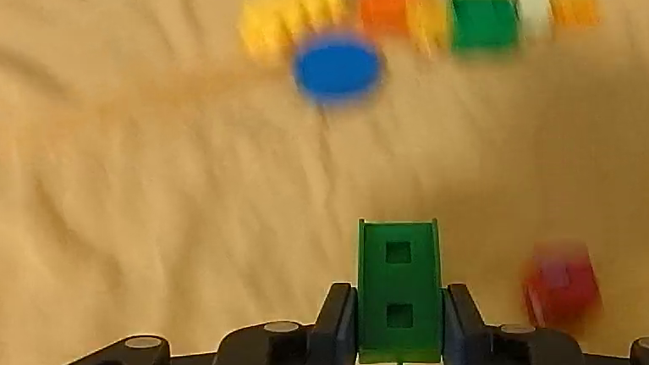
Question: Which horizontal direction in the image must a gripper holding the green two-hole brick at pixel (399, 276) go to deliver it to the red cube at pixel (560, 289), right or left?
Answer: Right

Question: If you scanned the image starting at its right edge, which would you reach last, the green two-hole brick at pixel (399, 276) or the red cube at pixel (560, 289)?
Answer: The green two-hole brick

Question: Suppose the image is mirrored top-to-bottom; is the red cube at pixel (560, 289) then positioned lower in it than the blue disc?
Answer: No

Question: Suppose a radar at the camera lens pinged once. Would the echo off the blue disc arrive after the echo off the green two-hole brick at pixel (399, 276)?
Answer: Yes

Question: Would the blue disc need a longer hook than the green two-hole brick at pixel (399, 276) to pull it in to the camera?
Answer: Yes

